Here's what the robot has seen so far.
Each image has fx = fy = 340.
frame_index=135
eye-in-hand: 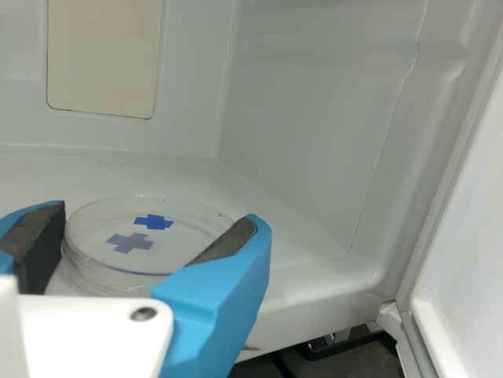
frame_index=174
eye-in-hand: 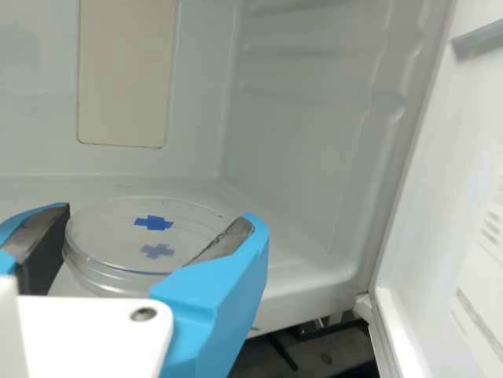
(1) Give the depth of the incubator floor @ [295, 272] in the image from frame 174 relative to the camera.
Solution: Looks like 28.0 centimeters.
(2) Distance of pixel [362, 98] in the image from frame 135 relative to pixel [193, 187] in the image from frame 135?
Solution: About 17.9 centimeters apart.
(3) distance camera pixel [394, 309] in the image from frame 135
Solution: I'd estimate 23.8 centimeters.
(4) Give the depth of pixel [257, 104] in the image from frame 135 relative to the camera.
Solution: 36.4 centimeters.
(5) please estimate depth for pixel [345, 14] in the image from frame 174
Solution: 30.1 centimeters.
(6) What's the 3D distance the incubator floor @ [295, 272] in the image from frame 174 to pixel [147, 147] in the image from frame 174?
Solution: About 27.3 centimeters.
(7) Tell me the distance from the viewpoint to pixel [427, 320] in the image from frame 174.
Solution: Around 18.6 centimeters.
